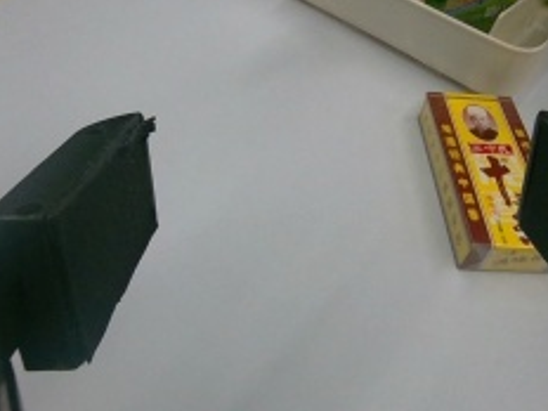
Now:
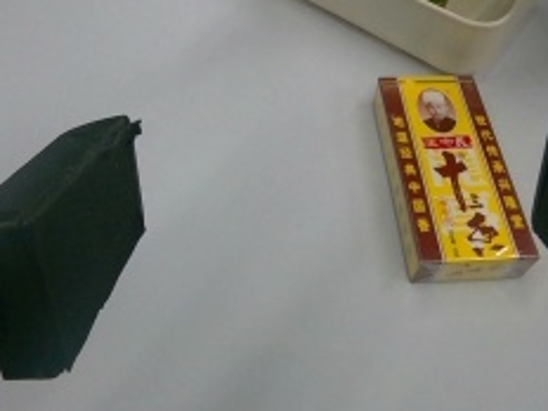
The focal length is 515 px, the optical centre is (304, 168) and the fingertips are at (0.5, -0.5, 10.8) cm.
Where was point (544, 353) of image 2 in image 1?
out of view
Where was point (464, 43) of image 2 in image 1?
[503, 68]
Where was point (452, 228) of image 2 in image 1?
[500, 219]
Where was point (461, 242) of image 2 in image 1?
[508, 231]
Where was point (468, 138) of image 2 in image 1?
[510, 146]
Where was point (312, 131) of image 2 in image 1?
[365, 136]
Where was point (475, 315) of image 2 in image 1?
[519, 302]
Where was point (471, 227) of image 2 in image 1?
[515, 220]
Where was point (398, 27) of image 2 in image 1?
[443, 52]
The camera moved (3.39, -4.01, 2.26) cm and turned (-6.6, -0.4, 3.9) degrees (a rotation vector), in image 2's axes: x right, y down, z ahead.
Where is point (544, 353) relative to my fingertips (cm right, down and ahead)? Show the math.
In image 1: out of view, so can't triangulate
Depth ≈ 23.8 cm
Right of the camera = (x − centre x) × depth / focal length = (544 − 304) × 23.8 / 515 = 11.1 cm
Down from the camera = (y − centre y) × depth / focal length = (353 − 168) × 23.8 / 515 = 8.5 cm
From the fingertips = (right, down, depth) − fingertips = (11.1, 8.5, 23.8) − (0.5, -0.5, 10.8) = (10.6, 9.0, 13.0) cm
Would closing now pinch that exact spot? no
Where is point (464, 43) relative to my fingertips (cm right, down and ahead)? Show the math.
In image 1: (503, 68)
Lens distortion: small
Without the rotation = (503, 68) rotated by (6.6, 0.4, -3.9) degrees = (504, -10)
Shift in y = -10 − 43 = -53 px
Pixels from centre = -10 − 168 = -178 px
Depth = (focal length × move down − pixels from centre × move ahead) / shift = (515 × (-4.01) − (-178) × 2.26) / (-53) = (-2065.15 − (-402.28)) / (-53) = -1662.87 / (-53) = 31.4 cm
Right of the camera = (x − centre x) × depth / focal length = (464 − 304) × 31.4 / 515 = 9.8 cm
Down from the camera = (y − centre y) × depth / focal length = (43 − 168) × 31.4 / 515 = -7.6 cm
From the fingertips = (right, down, depth) − fingertips = (9.8, -7.6, 31.4) − (0.5, -0.5, 10.8) = (9.3, -7.1, 20.6) cm
Would closing now pinch that exact spot? no
